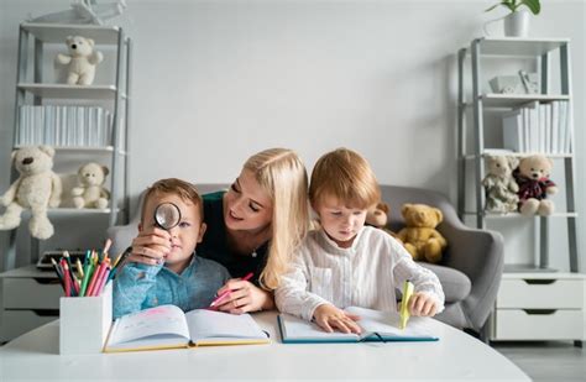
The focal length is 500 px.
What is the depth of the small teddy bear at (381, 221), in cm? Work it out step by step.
Edges: (365, 223), (401, 241)
Actual size ≈ 21.0 cm
Size in pixels = √((401 - 365)² + (241 - 223)²) = 40 px
Distance = focal length · actual size / size in pixels = 500 · 21.0 / 40 = 262.5 cm
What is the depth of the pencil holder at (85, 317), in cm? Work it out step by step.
Edges: (111, 281), (60, 354)
Actual size ≈ 14.2 cm
Size in pixels = √((111 - 60)² + (354 - 281)²) = 89 px
Distance = focal length · actual size / size in pixels = 500 · 14.2 / 89 = 79.8 cm
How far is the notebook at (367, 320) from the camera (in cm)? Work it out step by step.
Edges: (279, 328), (426, 325)
Actual size ≈ 26.7 cm
Size in pixels = √((426 - 279)² + (328 - 325)²) = 147 px
Distance = focal length · actual size / size in pixels = 500 · 26.7 / 147 = 90.8 cm
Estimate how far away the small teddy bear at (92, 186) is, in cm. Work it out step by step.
Edges: (90, 162), (90, 208)
Actual size ≈ 25.0 cm
Size in pixels = 208 - 162 = 46 px
Distance = focal length · actual size / size in pixels = 500 · 25.0 / 46 = 271.7 cm
